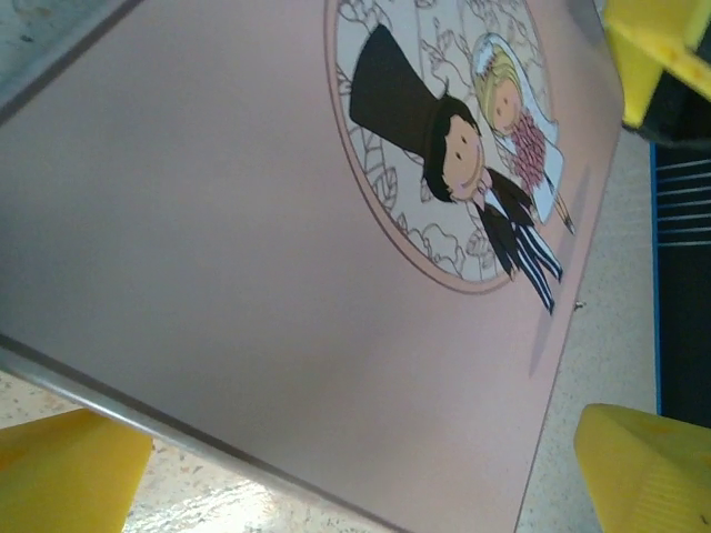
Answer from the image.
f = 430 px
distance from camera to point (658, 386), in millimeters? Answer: 591
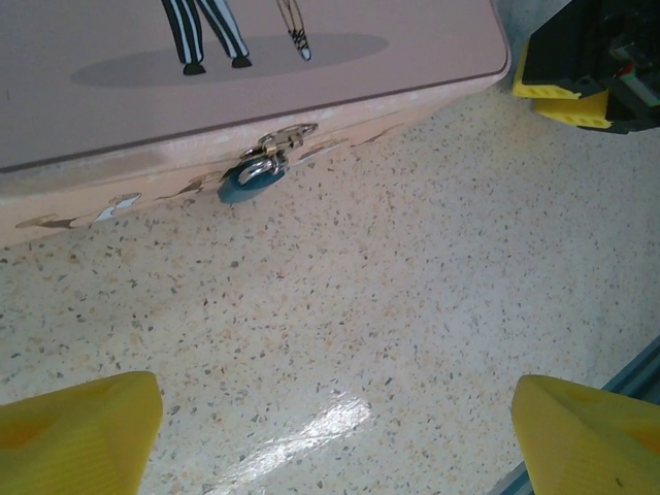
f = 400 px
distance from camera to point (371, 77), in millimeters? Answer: 144
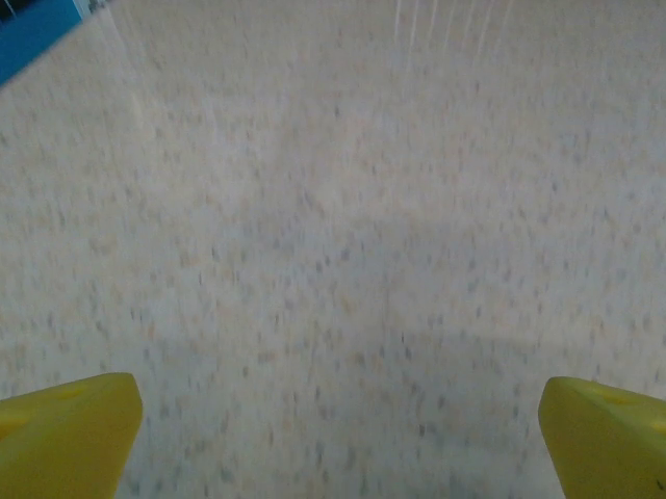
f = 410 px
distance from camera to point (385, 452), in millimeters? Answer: 123
